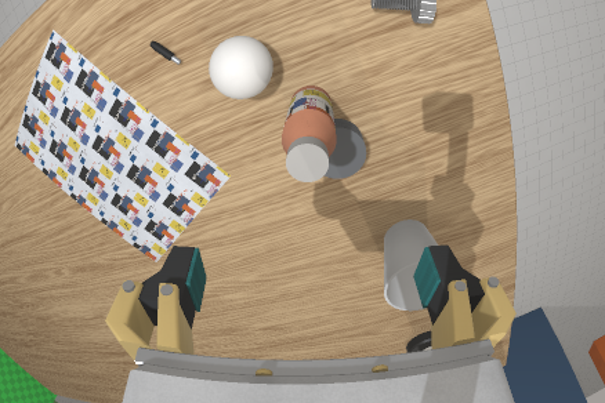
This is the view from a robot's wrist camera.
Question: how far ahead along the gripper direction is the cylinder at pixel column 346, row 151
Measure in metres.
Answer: roughly 0.206 m

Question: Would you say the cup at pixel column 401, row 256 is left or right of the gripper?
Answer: right

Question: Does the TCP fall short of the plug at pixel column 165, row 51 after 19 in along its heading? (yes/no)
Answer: no

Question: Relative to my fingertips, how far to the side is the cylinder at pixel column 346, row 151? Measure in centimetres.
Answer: right by 4.6 cm

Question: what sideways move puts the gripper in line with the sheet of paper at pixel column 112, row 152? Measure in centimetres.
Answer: left by 24.2 cm

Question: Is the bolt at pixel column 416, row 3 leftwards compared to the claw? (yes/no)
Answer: no

